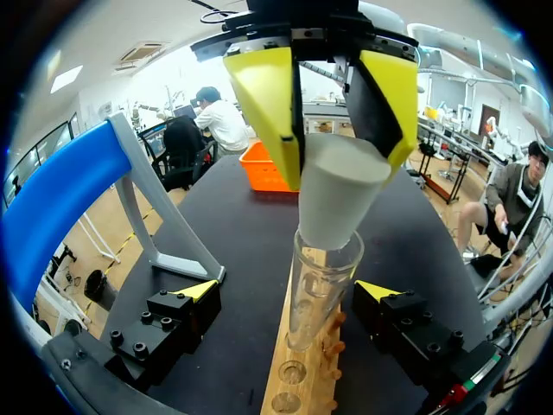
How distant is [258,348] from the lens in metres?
0.189

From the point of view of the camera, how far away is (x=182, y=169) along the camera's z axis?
1.156m

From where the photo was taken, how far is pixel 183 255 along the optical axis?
12.18 inches

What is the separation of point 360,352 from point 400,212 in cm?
32.4

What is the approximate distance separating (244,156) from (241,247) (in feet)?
0.755

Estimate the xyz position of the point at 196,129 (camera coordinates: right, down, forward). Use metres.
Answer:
(-0.621, -0.610, 1.073)

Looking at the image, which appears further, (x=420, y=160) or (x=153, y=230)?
(x=420, y=160)

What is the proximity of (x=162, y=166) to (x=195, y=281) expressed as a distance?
4.279 feet

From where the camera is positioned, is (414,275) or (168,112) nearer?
(414,275)

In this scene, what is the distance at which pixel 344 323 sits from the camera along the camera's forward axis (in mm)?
209

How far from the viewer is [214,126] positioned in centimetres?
152.1

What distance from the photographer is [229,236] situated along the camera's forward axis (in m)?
0.346

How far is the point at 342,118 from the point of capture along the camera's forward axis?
1442 mm

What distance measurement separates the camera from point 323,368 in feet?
0.500

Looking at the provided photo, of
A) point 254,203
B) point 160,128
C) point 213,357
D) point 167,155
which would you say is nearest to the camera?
point 213,357

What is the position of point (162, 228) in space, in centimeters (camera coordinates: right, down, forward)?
(-29.5, 3.0, 37.1)

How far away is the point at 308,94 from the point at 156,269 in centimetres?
510.0
